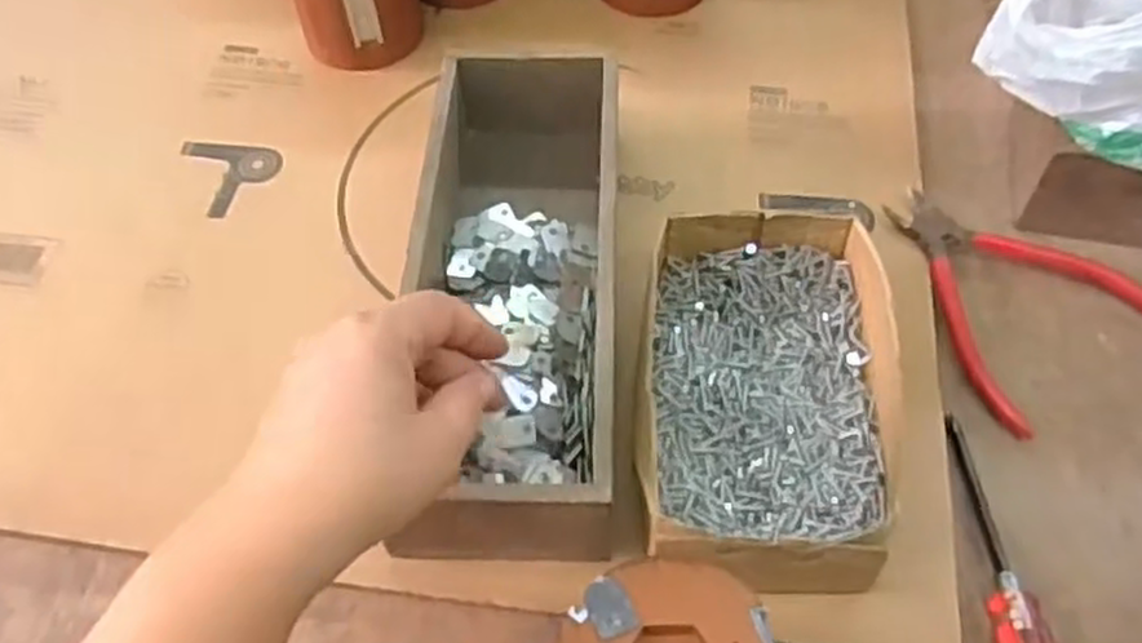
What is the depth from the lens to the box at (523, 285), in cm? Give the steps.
Opposite edges: (504, 56), (498, 558)
Physical size across the line of sight ≈ 25.6 cm
Size in the image = √((504 − 498)² + (558 − 56)²) = 502 px
Focal length ≈ 960 px
Distance from the camera = focal length × physical size ÷ size in the image = 960 × 25.6 ÷ 502 = 49.0 cm
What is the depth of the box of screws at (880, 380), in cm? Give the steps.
Opposite edges: (766, 213), (766, 592)
Physical size across the line of sight ≈ 17.8 cm
Size in the image = 592 − 213 = 379 px
Distance from the camera = focal length × physical size ÷ size in the image = 960 × 17.8 ÷ 379 = 45.1 cm
